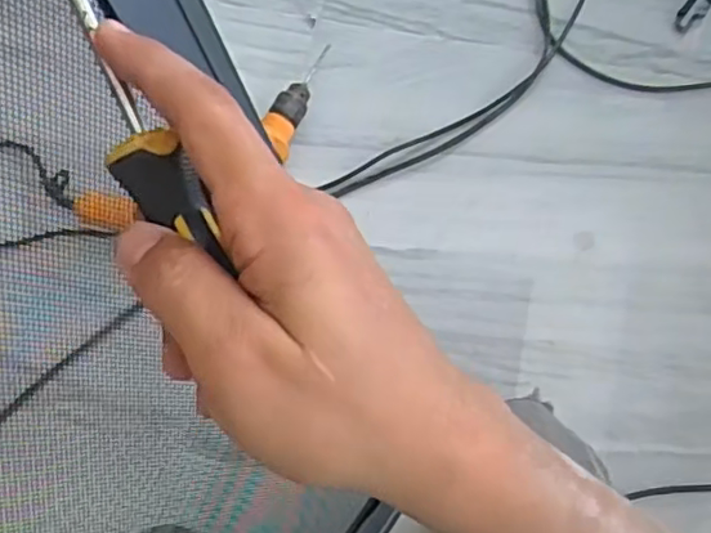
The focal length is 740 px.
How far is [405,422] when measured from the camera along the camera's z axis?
0.203 meters

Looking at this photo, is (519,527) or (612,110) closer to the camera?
(519,527)

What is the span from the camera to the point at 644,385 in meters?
0.807

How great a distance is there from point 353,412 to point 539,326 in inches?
27.08

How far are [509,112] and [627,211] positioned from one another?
0.202 m

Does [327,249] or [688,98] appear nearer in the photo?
[327,249]

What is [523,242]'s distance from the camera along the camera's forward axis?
88.2cm

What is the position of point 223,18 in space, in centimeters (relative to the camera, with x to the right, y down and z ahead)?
(-18.1, -34.3, 104.0)

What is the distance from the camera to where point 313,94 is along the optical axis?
3.216ft

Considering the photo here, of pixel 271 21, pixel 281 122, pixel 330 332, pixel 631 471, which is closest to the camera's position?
pixel 330 332

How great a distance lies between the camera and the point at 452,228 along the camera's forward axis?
90.5 cm

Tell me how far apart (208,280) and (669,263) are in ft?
2.500

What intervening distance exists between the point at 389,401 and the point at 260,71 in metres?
0.846

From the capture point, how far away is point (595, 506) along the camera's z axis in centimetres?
22.4

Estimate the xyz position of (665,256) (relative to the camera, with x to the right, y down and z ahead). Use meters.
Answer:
(0.366, -0.011, 0.852)

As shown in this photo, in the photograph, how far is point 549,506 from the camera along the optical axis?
21.5cm

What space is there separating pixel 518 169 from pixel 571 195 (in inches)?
2.84

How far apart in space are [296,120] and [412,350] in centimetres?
77.3

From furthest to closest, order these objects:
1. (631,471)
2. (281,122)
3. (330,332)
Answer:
(281,122), (631,471), (330,332)

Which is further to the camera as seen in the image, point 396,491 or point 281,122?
point 281,122

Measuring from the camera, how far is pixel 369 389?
0.656ft

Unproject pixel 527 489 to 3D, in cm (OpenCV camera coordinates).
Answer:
(5.0, 6.5, 21.4)

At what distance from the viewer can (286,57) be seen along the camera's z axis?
3.332 ft
